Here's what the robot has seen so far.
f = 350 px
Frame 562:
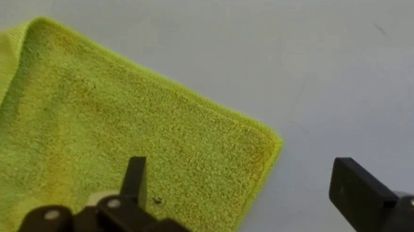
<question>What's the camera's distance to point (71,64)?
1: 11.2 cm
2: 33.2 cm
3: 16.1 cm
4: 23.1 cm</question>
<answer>4</answer>
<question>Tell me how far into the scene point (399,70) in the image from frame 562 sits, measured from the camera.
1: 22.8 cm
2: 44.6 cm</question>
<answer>1</answer>
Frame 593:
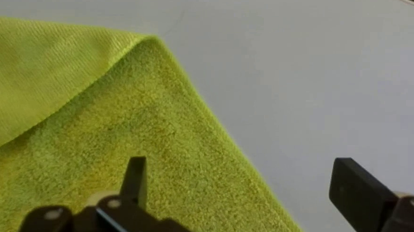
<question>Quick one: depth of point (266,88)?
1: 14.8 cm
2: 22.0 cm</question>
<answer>2</answer>
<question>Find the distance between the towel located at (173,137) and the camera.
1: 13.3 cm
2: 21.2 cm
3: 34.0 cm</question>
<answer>2</answer>
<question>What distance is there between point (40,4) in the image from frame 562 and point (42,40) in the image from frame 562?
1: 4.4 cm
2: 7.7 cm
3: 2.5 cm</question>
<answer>3</answer>
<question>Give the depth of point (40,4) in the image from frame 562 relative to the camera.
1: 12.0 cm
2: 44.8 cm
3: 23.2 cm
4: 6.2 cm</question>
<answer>3</answer>
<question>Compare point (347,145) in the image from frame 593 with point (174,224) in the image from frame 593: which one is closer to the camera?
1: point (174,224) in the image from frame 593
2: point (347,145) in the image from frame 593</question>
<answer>1</answer>
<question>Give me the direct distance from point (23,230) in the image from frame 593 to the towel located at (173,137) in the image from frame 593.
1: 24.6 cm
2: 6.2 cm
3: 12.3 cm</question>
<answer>3</answer>
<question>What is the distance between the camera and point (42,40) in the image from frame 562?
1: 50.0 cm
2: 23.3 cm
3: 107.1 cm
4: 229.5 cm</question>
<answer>2</answer>
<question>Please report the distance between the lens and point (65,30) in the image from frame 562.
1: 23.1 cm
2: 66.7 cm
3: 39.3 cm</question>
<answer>1</answer>
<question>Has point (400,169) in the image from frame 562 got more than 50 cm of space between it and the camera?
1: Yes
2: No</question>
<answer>2</answer>
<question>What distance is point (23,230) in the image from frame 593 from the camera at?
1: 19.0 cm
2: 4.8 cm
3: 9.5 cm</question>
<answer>3</answer>
